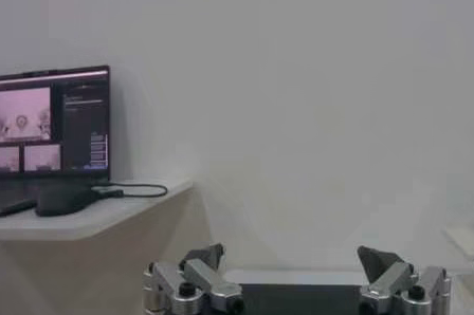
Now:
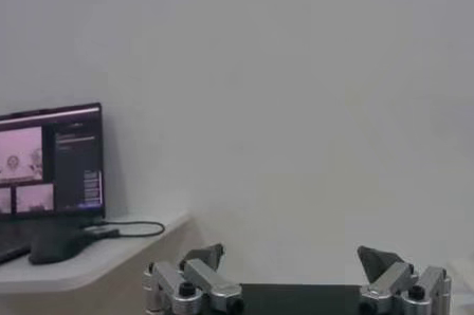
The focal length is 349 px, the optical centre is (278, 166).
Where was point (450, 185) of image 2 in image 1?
[454, 165]
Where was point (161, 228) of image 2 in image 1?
[164, 191]
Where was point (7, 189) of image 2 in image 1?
[16, 148]
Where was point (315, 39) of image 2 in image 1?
[328, 10]
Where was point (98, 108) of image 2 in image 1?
[107, 71]
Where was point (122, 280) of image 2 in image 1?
[124, 243]
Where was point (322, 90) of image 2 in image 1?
[331, 62]
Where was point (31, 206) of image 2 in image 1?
[38, 166]
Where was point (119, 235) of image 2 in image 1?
[123, 195]
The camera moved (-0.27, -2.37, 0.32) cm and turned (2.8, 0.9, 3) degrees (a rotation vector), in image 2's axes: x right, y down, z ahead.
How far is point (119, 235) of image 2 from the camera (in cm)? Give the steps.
Match in image 1: (123, 195)
Lens distortion: small
Corrected for the turn = (123, 195) rotated by (-2.8, -0.9, -3) degrees = (118, 221)
Disparity in y = 221 - 235 = -14 px
Pixels from centre = 221 - 166 = 55 px
Depth = (focal length * move down - pixels from centre * move ahead) / disparity = (349 * (-2.37) - 55 * 0.32) / (-14) = (-827.13 - 17.6) / (-14) = -844.73 / (-14) = 60.3 cm
